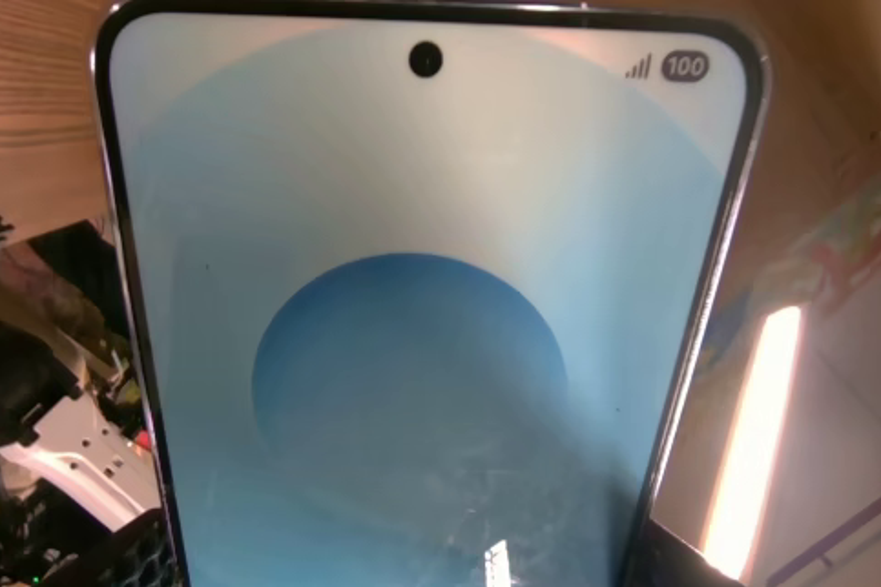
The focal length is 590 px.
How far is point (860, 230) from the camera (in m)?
3.133
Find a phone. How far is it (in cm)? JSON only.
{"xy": [425, 183], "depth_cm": 6.8}
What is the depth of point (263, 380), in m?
0.080
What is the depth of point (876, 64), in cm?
76.1
